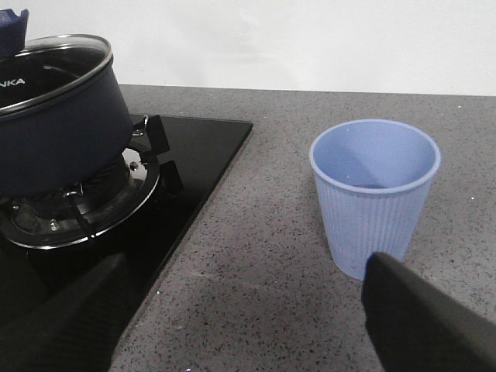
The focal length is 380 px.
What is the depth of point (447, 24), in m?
0.455
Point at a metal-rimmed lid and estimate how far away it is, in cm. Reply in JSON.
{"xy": [52, 65], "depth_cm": 36.5}
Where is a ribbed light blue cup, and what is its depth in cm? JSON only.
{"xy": [376, 166], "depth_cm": 30.0}
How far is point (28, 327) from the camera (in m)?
0.073
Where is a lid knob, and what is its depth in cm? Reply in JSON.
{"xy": [12, 25], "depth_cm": 32.3}
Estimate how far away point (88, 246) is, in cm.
37.0
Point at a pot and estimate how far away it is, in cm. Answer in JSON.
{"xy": [66, 124], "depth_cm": 31.9}
